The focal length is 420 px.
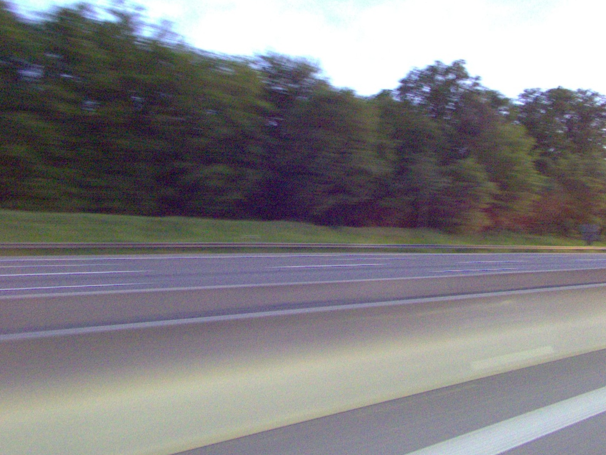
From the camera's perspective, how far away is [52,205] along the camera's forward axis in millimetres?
33586

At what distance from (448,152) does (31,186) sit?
4918 centimetres

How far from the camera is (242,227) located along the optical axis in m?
35.6

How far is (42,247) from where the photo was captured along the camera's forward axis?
23.5 m

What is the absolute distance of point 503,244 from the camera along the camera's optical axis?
159ft

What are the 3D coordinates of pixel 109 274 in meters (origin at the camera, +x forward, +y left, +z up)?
(13.98, 6.49, -1.54)

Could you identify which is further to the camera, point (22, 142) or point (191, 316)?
point (22, 142)

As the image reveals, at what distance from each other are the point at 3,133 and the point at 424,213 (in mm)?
40345

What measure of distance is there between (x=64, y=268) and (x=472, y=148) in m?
54.3

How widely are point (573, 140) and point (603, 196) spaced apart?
2042 centimetres

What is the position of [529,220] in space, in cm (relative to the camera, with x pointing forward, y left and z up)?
(5931, -3208, 90)

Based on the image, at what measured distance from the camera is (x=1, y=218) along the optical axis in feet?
89.2

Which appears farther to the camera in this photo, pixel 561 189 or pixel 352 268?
pixel 561 189

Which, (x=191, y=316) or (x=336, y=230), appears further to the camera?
(x=336, y=230)

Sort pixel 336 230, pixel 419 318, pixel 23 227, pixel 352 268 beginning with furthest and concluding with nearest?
1. pixel 336 230
2. pixel 23 227
3. pixel 352 268
4. pixel 419 318

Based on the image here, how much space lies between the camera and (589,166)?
61.5m

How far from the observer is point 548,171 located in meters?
63.0

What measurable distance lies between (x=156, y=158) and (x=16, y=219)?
16.5 metres

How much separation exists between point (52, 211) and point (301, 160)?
22.9 m

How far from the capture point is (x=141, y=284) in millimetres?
11619

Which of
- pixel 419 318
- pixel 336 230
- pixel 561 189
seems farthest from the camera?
pixel 561 189

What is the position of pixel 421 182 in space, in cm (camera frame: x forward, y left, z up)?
(4657, -1327, 476)

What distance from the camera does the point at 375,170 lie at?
39896 millimetres
